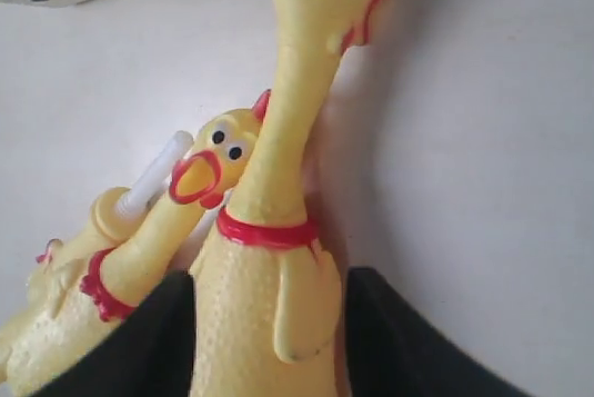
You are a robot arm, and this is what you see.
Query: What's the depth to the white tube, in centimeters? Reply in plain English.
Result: Looks like 35.0 cm.
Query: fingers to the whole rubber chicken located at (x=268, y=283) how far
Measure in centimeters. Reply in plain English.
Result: About 11.1 cm from the whole rubber chicken located at (x=268, y=283).
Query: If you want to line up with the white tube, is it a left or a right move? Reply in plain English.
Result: The white tube? left.
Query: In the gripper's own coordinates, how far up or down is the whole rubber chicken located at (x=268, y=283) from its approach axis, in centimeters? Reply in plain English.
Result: In the gripper frame, the vertical correction needed to align with the whole rubber chicken located at (x=268, y=283) is 5.6 cm down.
